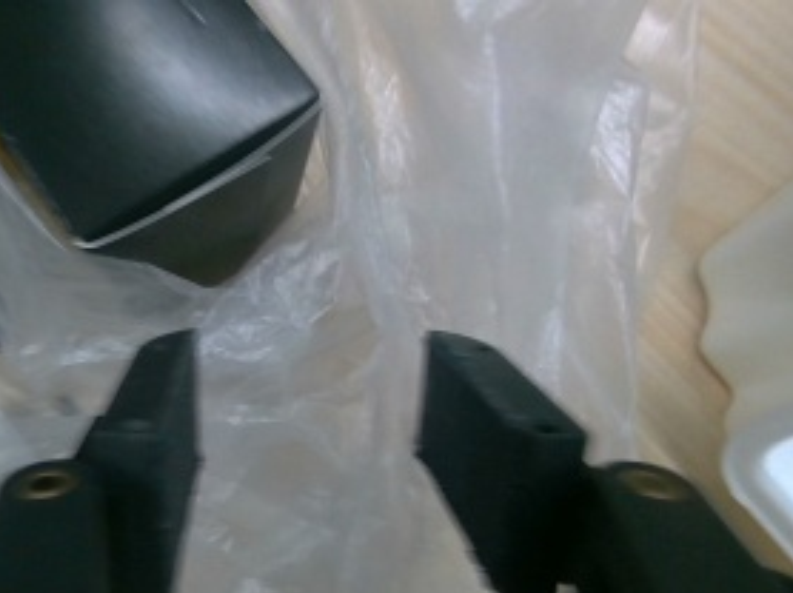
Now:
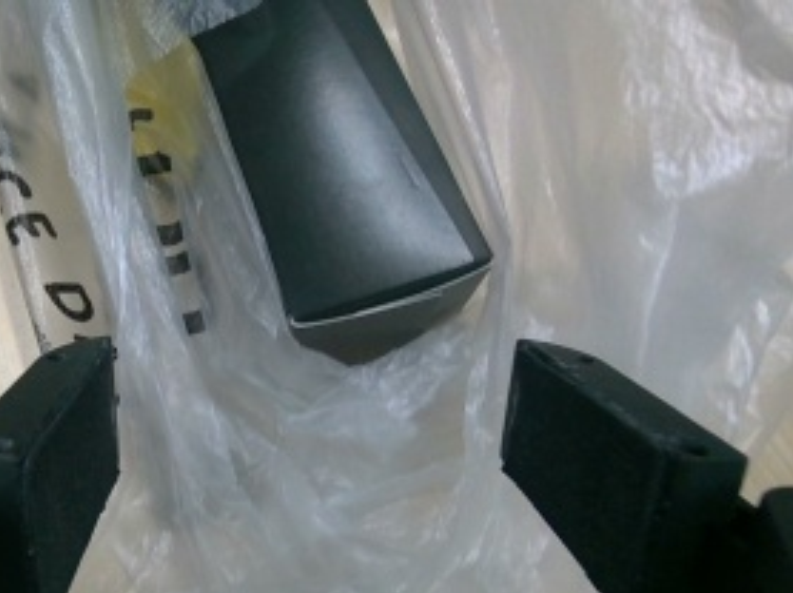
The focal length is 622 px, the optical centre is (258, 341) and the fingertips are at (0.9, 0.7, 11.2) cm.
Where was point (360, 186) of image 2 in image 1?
[125, 38]
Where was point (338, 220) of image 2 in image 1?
[106, 90]
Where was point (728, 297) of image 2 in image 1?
[579, 116]
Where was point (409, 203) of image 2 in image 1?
[196, 47]
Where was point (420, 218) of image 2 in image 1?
[215, 62]
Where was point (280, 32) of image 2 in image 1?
out of view
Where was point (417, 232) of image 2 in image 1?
[216, 82]
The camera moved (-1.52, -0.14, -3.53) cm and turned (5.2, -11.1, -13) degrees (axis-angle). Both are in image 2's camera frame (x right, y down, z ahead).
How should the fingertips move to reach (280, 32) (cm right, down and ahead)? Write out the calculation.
In image 1: out of view, so can't triangulate
Depth by eye ~ 16.8 cm
Right of the camera = (x - centre x) * depth / focal length = (280 - 258) * 16.8 / 622 = 0.6 cm
Down from the camera = (y - centre y) * depth / focal length = (32 - 341) * 16.8 / 622 = -8.3 cm
Offset = (right, down, depth) - fingertips = (0.6, -8.3, 16.8) - (0.9, 0.7, 11.2) = (-0.3, -9.0, 5.6) cm
Between the fingers? no
